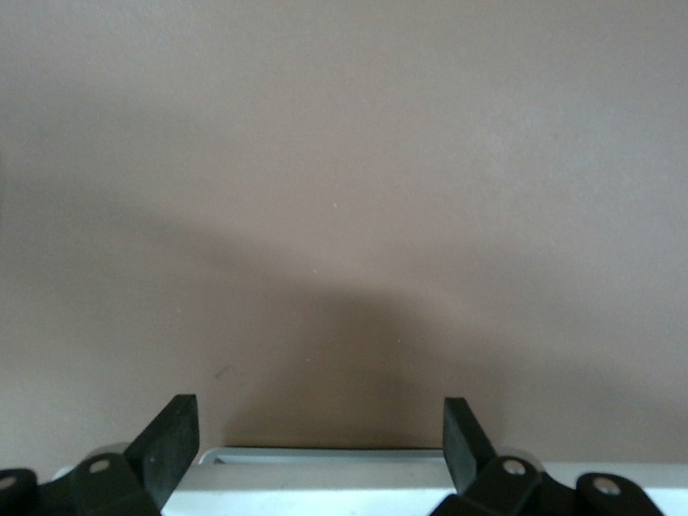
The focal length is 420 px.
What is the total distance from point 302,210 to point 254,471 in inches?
8.24

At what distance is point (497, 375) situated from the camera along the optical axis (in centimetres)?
37.6

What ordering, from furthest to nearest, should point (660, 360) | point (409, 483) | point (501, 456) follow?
point (660, 360)
point (409, 483)
point (501, 456)

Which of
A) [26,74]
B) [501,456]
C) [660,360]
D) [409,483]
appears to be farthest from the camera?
[660,360]

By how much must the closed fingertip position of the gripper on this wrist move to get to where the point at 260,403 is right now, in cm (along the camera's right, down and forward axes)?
(-6.9, 6.6, 21.5)

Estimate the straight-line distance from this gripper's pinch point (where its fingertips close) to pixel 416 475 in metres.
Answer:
0.04

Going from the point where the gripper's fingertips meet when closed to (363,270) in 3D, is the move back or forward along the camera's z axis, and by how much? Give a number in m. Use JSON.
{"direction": "forward", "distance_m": 0.179}

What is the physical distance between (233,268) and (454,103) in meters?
0.21

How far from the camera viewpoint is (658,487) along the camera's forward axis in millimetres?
167

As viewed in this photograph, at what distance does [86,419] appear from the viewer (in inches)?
14.93

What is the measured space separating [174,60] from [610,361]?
438mm

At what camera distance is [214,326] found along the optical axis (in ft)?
1.17

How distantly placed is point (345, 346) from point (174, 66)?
0.26 m

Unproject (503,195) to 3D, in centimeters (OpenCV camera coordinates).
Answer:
(12.3, -5.3, 32.8)

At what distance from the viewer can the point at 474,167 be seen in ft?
1.05

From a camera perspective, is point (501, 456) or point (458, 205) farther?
point (458, 205)

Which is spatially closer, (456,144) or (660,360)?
(456,144)

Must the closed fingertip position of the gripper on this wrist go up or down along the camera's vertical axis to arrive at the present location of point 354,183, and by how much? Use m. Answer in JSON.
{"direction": "up", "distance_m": 0.123}

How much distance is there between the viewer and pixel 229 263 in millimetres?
339

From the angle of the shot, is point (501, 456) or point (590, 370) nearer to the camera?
point (501, 456)

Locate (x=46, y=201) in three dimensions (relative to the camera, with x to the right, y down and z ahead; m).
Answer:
(-0.233, -0.047, 0.320)

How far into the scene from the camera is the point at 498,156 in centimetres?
31.9

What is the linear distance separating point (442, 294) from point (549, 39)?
0.20 m

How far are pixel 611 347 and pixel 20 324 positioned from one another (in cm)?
51.4

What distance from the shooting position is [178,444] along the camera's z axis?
135 mm

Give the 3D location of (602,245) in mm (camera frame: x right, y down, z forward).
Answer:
(211, -14, 342)

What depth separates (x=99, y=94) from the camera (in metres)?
0.30
